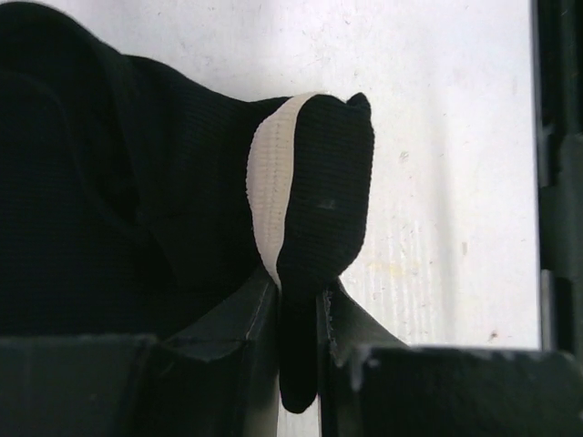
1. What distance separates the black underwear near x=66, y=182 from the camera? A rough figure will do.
about 119 mm
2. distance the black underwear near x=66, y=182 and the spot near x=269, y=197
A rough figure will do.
about 62 mm
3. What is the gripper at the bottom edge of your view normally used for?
It is used for grasping and holding objects.
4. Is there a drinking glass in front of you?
No, there isn't one.
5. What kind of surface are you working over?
A pale, speckled flat surface.
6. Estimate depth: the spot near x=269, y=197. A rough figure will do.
about 106 mm
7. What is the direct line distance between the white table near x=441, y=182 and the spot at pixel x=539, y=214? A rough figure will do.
about 85 mm
